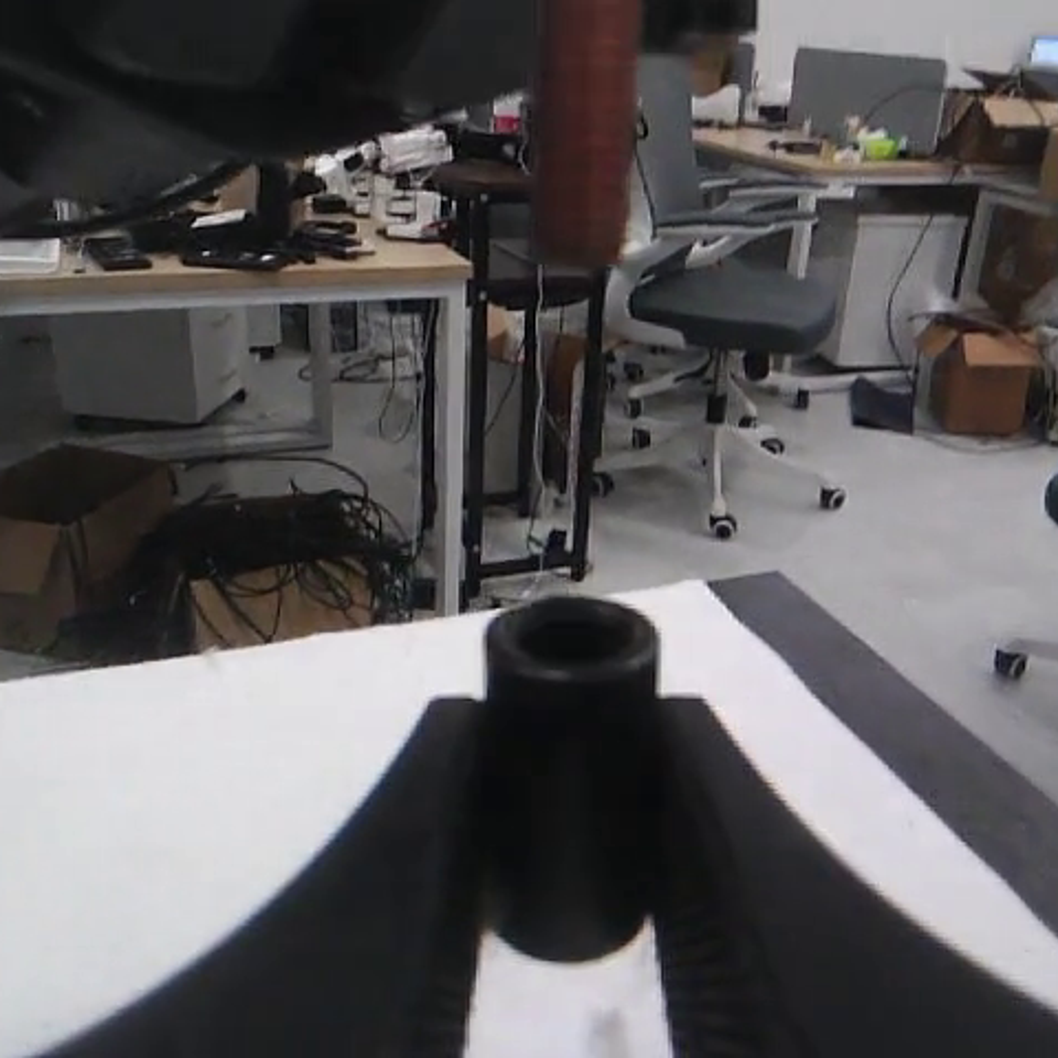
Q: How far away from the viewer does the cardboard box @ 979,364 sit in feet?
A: Roughly 10.7 ft
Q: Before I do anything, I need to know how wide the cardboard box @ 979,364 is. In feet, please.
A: Roughly 1.0 ft
